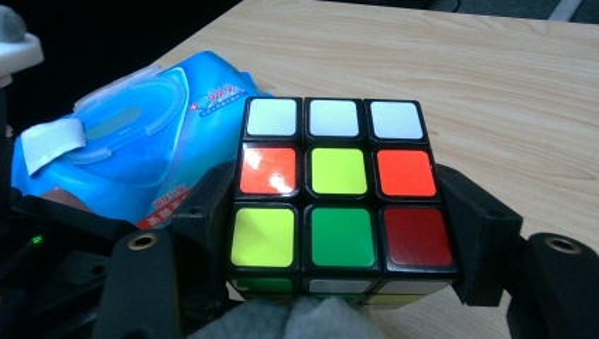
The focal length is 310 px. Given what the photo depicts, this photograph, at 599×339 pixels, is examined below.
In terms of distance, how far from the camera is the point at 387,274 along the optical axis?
6.3cm

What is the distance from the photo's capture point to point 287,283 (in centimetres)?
6.7

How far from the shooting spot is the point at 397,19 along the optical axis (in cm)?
37.4

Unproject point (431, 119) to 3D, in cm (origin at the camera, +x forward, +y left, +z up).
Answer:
(25.7, -11.1, 4.2)

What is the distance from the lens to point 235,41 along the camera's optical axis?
0.44 meters

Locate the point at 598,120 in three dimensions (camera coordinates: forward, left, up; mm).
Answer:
(219, -214, 35)

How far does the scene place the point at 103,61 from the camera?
588 millimetres

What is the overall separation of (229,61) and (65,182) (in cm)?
26.0

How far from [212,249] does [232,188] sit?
17 millimetres

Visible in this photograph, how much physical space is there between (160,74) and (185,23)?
20.93 inches

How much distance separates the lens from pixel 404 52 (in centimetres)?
32.6

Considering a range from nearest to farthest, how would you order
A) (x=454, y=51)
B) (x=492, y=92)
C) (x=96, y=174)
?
1. (x=96, y=174)
2. (x=492, y=92)
3. (x=454, y=51)

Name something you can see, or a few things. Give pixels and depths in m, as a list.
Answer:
- cube (339, 191): 0.072 m
- pack (133, 149): 0.213 m

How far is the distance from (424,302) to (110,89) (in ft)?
0.97

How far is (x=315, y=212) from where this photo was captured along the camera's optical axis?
0.07 metres

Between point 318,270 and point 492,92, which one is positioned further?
point 492,92

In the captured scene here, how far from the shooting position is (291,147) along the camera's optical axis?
78 millimetres

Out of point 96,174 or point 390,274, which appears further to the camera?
point 96,174
